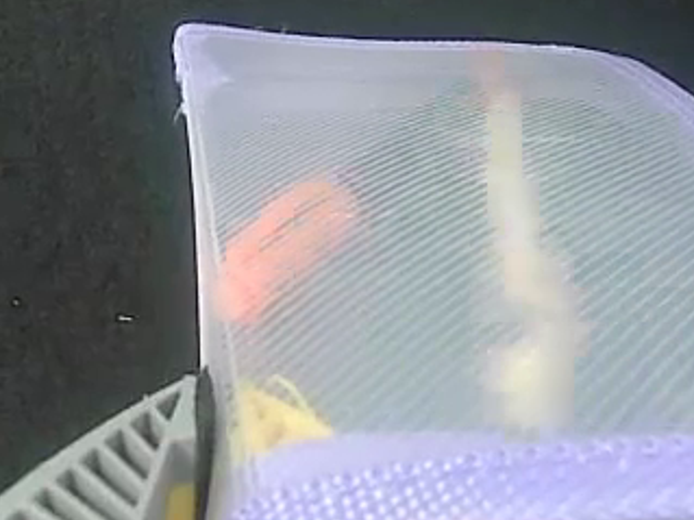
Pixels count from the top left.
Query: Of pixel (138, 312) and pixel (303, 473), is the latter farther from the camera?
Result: no
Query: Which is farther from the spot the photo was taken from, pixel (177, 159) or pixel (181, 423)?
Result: pixel (177, 159)
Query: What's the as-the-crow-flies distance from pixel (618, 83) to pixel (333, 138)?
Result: 9.5 cm
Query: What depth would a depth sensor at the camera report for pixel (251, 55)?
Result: 29.8 cm
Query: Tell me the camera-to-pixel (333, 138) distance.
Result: 26.9 cm
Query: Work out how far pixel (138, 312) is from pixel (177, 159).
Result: 4.8 cm
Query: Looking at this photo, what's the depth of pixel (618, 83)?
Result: 30.3 cm
